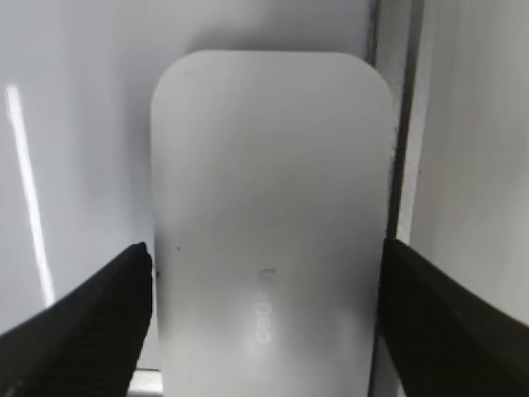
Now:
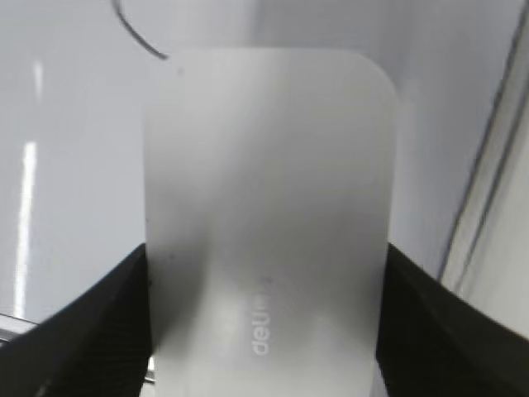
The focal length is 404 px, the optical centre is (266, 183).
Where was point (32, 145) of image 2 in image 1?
out of view
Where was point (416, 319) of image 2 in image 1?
on the gripper
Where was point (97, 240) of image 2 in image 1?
out of view
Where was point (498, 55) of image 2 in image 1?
out of view
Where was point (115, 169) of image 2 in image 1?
out of view
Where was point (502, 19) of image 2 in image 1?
out of view
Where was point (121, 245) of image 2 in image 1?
out of view
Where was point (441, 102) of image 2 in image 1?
out of view
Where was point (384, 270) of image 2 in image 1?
on the gripper
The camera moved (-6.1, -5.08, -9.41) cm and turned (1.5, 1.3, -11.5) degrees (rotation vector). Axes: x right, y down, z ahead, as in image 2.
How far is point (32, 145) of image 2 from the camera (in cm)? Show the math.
In image 1: out of view, so can't triangulate
Depth ≈ 23.2 cm
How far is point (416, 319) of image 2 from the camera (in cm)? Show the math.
In image 1: it moves with the camera, so can't triangulate
Depth ≈ 8.2 cm
